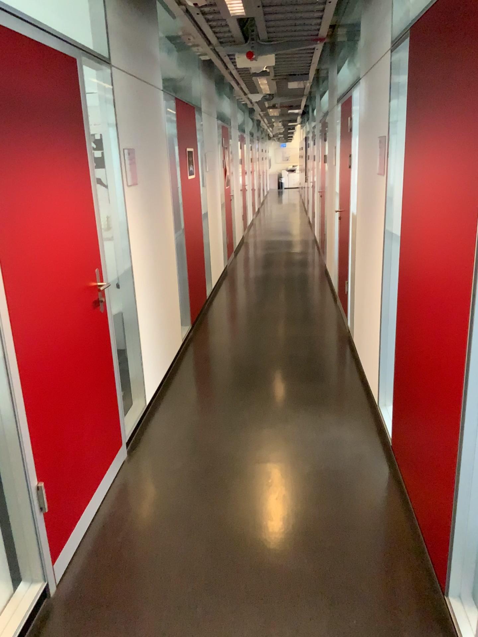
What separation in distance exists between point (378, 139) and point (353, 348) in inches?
71.8

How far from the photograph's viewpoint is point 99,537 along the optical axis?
2.41 metres

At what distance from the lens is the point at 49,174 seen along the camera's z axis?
212 cm

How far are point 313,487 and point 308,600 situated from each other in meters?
0.72

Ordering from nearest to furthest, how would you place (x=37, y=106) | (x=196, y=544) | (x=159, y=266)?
(x=37, y=106)
(x=196, y=544)
(x=159, y=266)

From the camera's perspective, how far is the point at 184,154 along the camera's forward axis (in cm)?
486

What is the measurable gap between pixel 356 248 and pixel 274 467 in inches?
78.9

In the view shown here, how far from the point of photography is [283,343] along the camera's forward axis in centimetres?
482

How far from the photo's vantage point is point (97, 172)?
8.83 ft

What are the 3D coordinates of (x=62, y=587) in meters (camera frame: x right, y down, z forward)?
(-0.71, 1.11, 2.14)

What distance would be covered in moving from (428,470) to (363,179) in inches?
92.9

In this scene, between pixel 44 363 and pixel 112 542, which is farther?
pixel 112 542

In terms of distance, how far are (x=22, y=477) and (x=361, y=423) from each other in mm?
2095

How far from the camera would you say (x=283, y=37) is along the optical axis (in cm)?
338

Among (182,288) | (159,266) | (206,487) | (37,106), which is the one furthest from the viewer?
(182,288)

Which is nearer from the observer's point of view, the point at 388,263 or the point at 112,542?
the point at 112,542

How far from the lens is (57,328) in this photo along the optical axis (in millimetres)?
2164

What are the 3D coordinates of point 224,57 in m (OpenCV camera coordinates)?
(-0.09, -1.72, 3.59)

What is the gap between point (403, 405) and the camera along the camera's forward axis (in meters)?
2.61

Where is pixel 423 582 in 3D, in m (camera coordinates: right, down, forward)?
(0.72, 1.06, 2.08)

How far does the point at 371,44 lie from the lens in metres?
3.31

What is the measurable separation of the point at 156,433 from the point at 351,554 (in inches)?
57.8

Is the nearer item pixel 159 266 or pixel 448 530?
pixel 448 530
